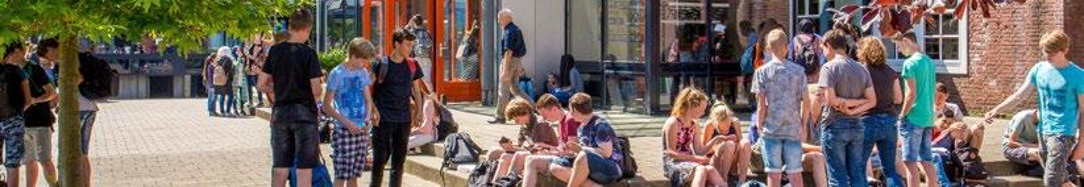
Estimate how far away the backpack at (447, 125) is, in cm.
1270.3
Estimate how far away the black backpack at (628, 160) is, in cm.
953.9
